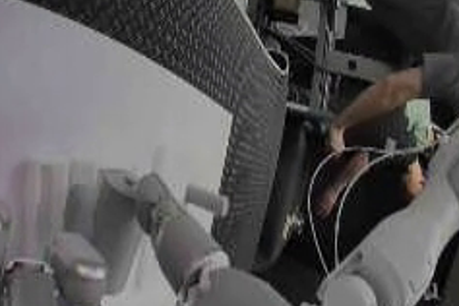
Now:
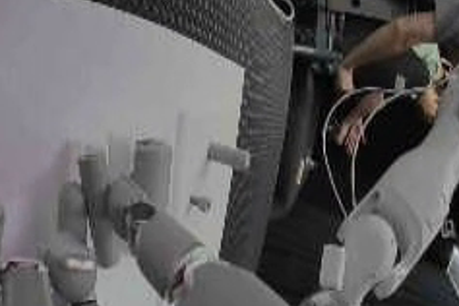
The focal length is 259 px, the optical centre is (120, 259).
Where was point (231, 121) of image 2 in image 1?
[215, 166]
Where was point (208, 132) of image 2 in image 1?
[189, 174]
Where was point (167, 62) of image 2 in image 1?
[155, 99]
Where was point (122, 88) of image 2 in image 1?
[105, 117]
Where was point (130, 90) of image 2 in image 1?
[113, 120]
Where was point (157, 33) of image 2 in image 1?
[147, 68]
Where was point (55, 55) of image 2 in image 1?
[38, 72]
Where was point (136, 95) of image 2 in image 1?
[119, 127]
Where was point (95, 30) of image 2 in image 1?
[83, 54]
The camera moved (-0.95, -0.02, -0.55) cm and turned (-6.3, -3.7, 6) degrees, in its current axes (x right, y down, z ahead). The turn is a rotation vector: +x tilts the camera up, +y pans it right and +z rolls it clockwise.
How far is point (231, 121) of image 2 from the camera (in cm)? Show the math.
In image 1: (215, 166)
Lens distortion: too large to triangulate
Estimated depth ≈ 28.5 cm
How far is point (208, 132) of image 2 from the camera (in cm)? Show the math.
In image 1: (189, 174)
Lens distortion: too large to triangulate
Estimated depth ≈ 24.6 cm
